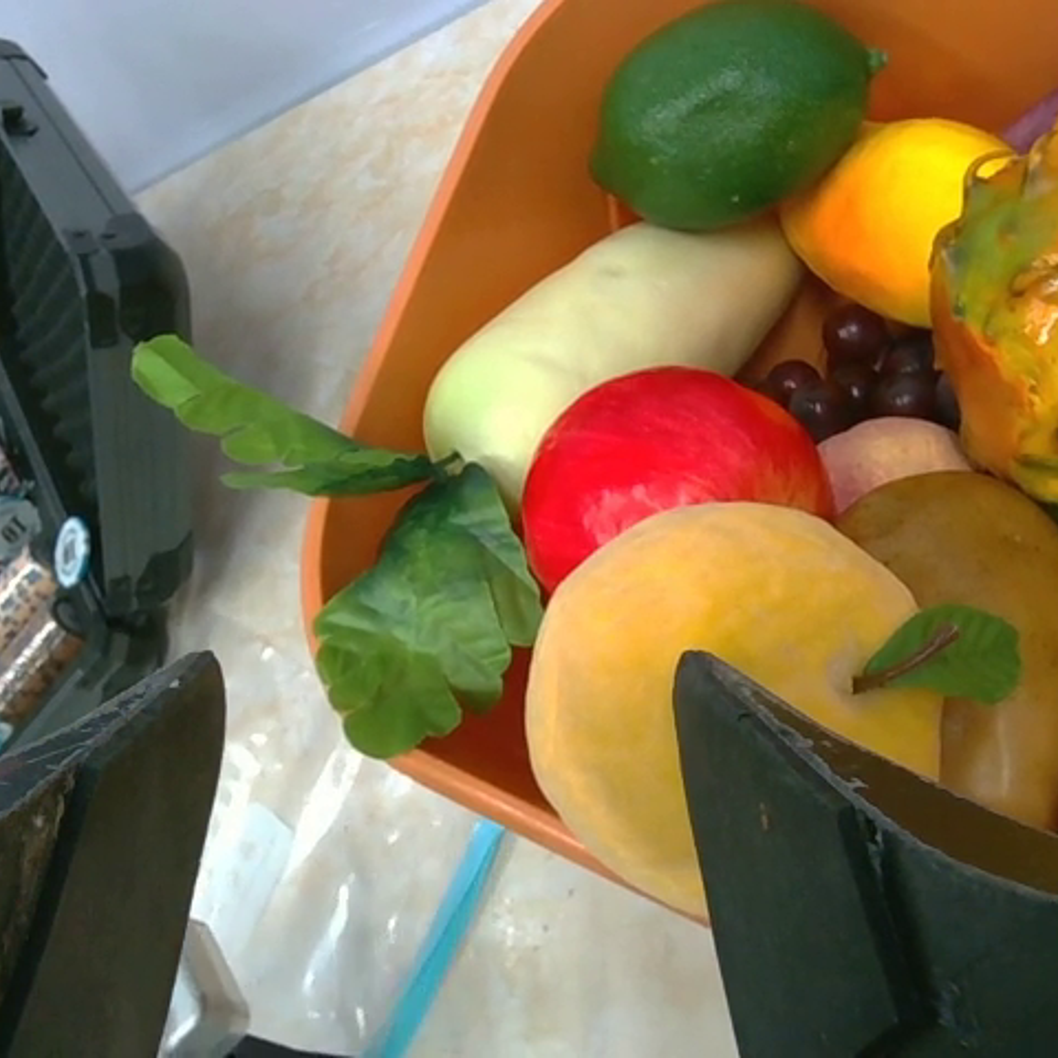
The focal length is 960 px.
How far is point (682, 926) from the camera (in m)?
0.356
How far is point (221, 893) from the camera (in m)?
0.484
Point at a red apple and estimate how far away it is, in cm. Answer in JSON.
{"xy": [671, 439], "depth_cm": 22.4}
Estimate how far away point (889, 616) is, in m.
0.170
